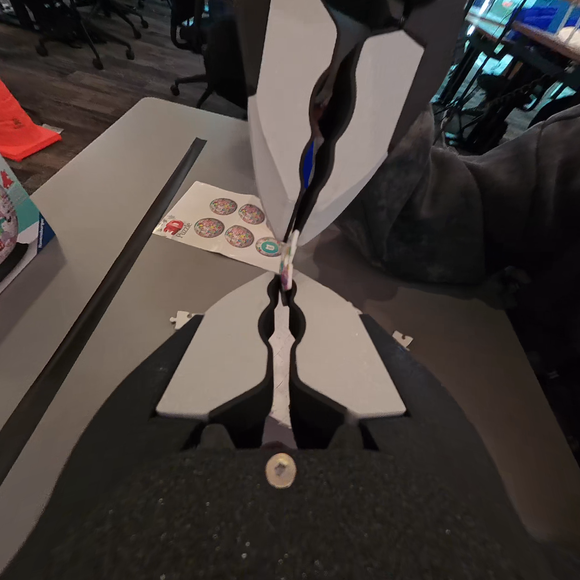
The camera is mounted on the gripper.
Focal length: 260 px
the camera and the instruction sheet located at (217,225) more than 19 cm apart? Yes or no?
yes
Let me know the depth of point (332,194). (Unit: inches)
4.3
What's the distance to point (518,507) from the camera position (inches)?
10.5
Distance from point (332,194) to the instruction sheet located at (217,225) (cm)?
33.4
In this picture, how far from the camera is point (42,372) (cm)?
24.3
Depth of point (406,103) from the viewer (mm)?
108
